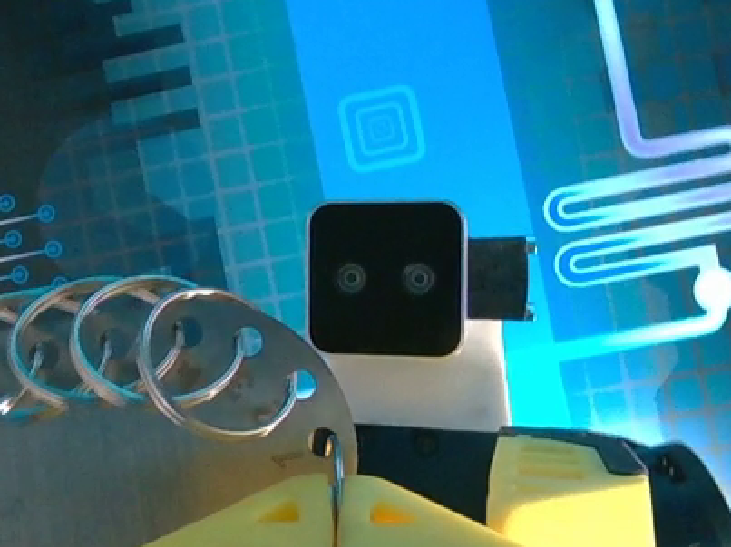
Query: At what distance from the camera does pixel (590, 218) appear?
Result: 68.1 cm
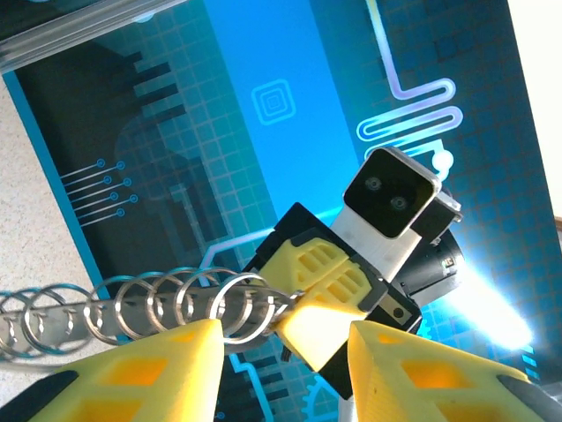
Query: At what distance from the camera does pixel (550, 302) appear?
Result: 70.5 cm
